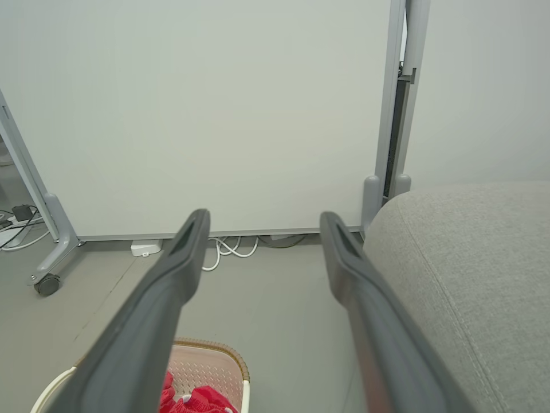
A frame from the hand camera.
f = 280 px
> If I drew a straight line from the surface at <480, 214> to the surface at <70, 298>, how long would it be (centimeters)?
96.5 cm
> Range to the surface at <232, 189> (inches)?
30.8 in
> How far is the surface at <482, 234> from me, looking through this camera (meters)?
0.327 m
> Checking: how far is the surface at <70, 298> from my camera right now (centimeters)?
75.6 cm
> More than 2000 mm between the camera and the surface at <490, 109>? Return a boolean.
False
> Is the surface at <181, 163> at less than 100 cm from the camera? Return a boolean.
True
